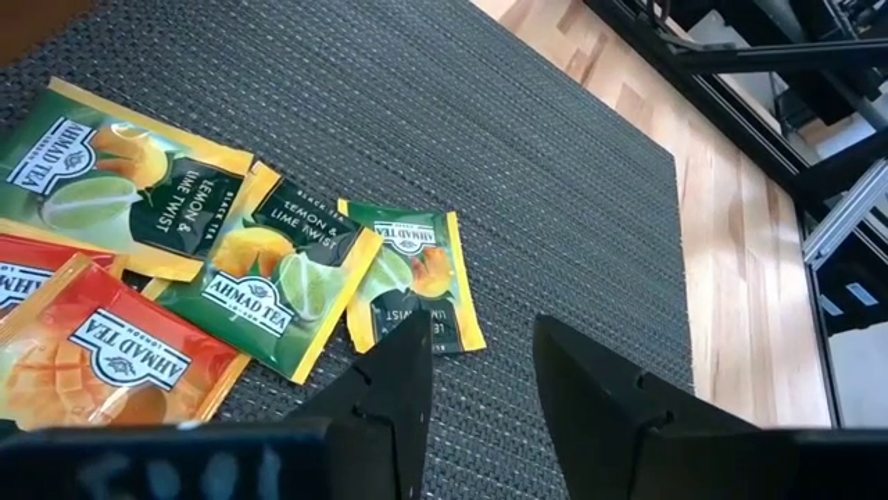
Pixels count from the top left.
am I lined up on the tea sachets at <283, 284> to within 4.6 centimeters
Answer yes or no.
no
